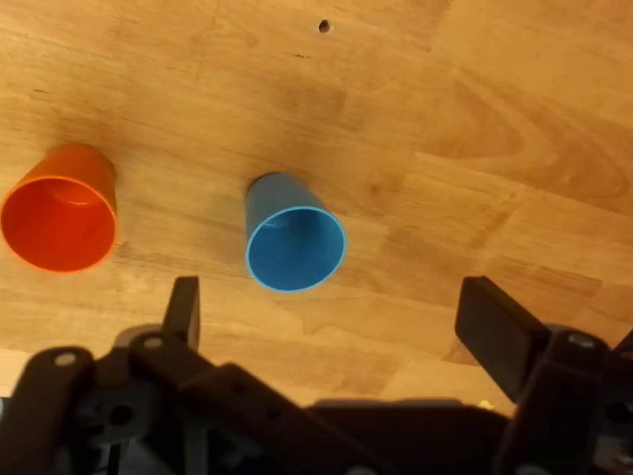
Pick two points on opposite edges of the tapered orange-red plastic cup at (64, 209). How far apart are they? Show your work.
True span ≈ 7.9 cm
Edge pixels: (28, 172), (108, 253)
Apparent span = √((108 − 28)² + (253 − 172)²) = 114 px
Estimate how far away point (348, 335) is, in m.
0.537
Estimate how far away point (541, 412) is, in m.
0.084
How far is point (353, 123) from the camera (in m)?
0.405
